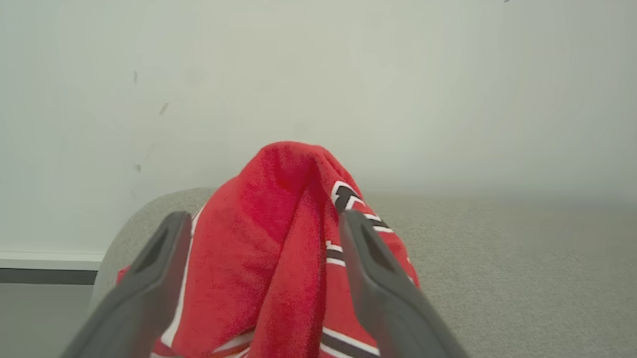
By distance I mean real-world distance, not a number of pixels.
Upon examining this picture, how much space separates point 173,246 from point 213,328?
80mm

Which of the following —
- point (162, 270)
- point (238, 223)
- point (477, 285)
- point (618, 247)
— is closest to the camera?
point (162, 270)

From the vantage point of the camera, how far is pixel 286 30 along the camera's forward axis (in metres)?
0.406

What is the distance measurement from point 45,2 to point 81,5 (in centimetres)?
3.4

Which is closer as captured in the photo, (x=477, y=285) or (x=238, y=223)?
(x=238, y=223)

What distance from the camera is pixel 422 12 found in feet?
1.386

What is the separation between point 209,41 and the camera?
396 mm

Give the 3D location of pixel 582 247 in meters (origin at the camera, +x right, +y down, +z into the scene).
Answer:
(0.274, 0.072, 0.405)

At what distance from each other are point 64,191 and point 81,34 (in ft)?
0.707

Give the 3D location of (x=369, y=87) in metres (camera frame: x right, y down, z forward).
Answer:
(0.059, -0.108, 0.463)

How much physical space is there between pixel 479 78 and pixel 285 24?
0.807 ft

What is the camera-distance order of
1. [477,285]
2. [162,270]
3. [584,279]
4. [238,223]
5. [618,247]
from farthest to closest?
[618,247], [584,279], [477,285], [238,223], [162,270]

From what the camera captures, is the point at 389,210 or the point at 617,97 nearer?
the point at 389,210

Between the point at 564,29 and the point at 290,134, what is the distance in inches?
13.22

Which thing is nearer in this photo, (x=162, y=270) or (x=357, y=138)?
(x=162, y=270)

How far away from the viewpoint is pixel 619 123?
558mm

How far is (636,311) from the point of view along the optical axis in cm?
34.0

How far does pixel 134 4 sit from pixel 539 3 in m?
0.425

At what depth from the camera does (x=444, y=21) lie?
17.00 inches

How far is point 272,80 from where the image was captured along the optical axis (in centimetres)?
43.4

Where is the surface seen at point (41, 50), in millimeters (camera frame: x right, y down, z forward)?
(-288, -135, 365)

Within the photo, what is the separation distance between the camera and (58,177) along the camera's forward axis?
450 millimetres

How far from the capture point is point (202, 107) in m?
0.437
